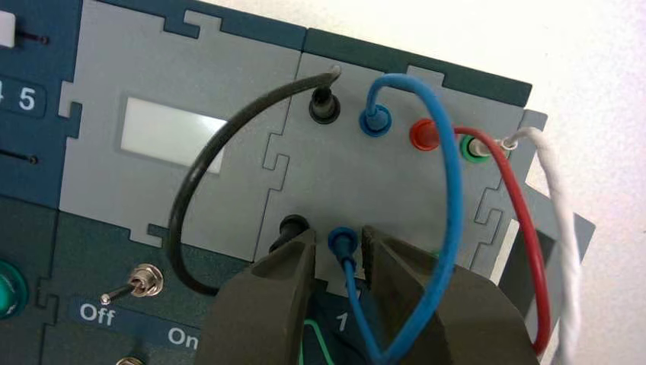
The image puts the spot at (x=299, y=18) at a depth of 149mm.
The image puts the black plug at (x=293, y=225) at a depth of 147mm.
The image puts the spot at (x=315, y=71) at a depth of 139mm.
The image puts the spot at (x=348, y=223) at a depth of 149mm.
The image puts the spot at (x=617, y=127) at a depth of 217mm.
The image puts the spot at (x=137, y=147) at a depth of 149mm.
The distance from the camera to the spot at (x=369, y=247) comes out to 125mm.
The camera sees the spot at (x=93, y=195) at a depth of 154mm.
